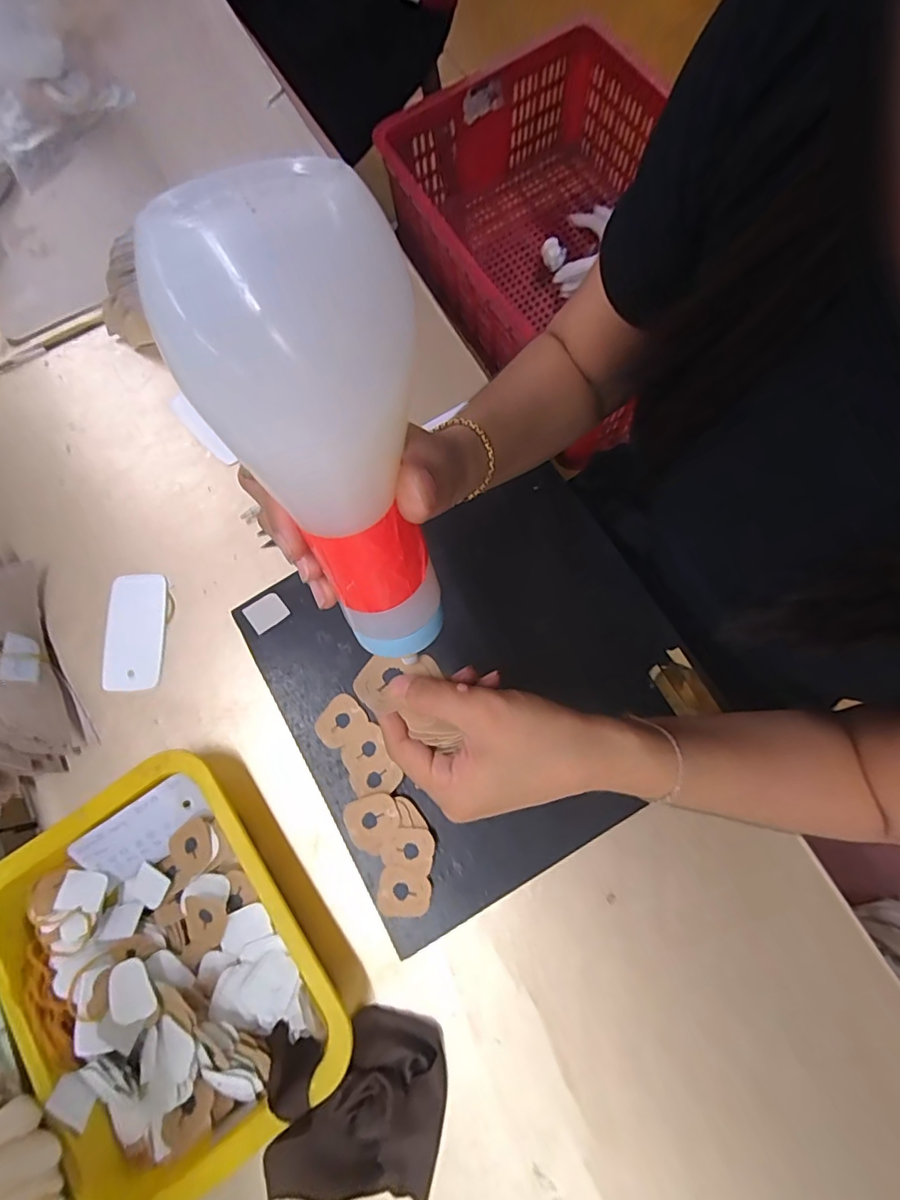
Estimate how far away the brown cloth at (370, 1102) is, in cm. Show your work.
Opposite edges: (360, 1009), (359, 1199)
Actual size ≈ 12.8 cm
Size in pixels = √((360 − 359)² + (1199 − 1009)²) = 190 px
Focal length ≈ 510 px
Depth = focal length × actual size ÷ size in pixels = 510 × 12.8 ÷ 190 = 34.4 cm
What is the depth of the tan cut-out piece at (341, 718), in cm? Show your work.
Opposite edges: (341, 693), (341, 748)
Actual size ≈ 4.4 cm
Size in pixels = 748 − 693 = 55 px
Depth = focal length × actual size ÷ size in pixels = 510 × 4.4 ÷ 55 = 40.8 cm
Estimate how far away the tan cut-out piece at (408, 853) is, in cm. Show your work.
Opposite edges: (381, 850), (435, 850)
Actual size ≈ 4.0 cm
Size in pixels = 435 − 381 = 54 px
Depth = focal length × actual size ÷ size in pixels = 510 × 4.0 ÷ 54 = 37.8 cm
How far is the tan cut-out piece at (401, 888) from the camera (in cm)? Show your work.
Opposite edges: (377, 891), (432, 891)
Actual size ≈ 4.0 cm
Size in pixels = 432 − 377 = 55 px
Depth = focal length × actual size ÷ size in pixels = 510 × 4.0 ÷ 55 = 37.1 cm
